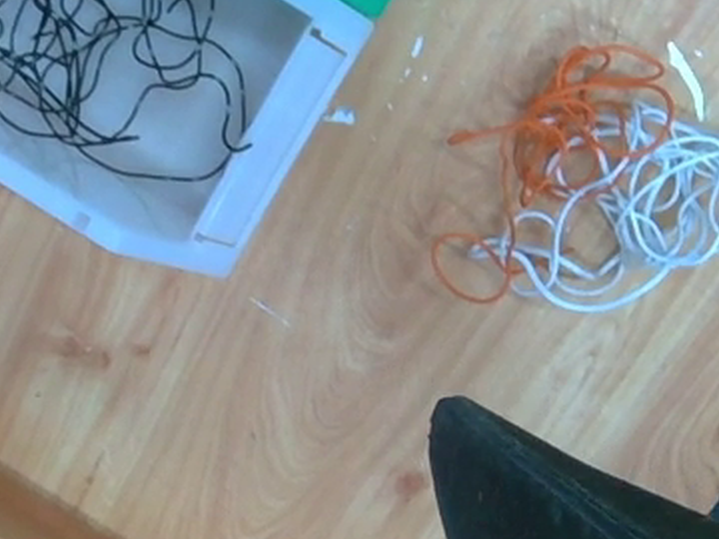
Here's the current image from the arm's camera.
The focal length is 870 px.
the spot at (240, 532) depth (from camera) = 424 mm
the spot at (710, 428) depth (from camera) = 407 mm
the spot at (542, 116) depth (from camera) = 382 mm
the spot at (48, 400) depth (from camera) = 413 mm
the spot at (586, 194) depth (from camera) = 384 mm
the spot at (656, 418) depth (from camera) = 407 mm
